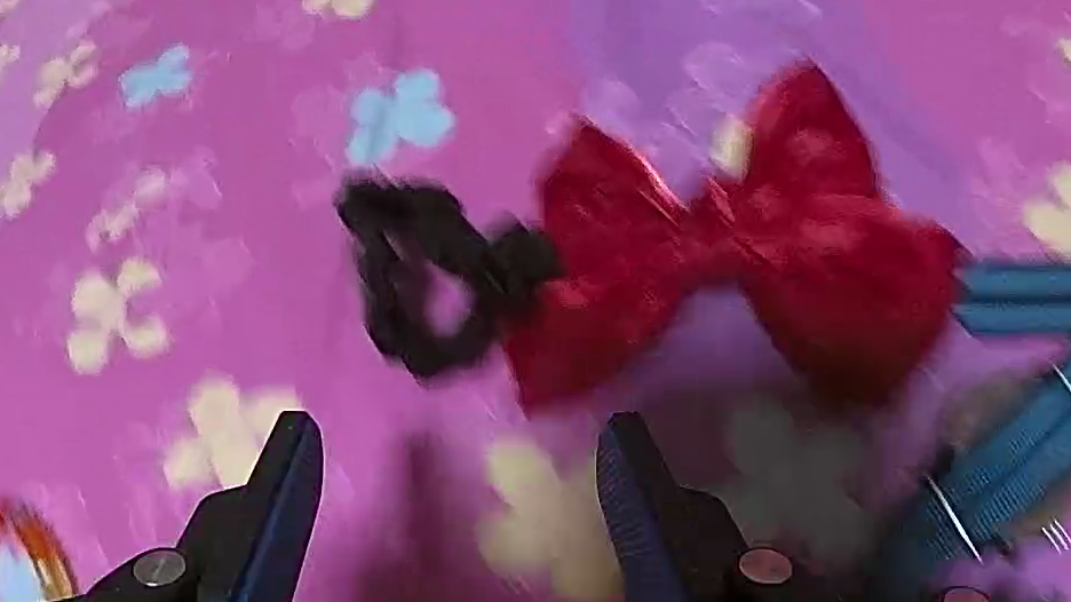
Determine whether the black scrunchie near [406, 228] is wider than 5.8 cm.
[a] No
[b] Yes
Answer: [a] No
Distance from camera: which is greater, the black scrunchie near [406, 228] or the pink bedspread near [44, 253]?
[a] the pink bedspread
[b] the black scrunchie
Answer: [a] the pink bedspread
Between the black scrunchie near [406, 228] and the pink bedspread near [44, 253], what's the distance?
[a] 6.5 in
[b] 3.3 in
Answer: [a] 6.5 in
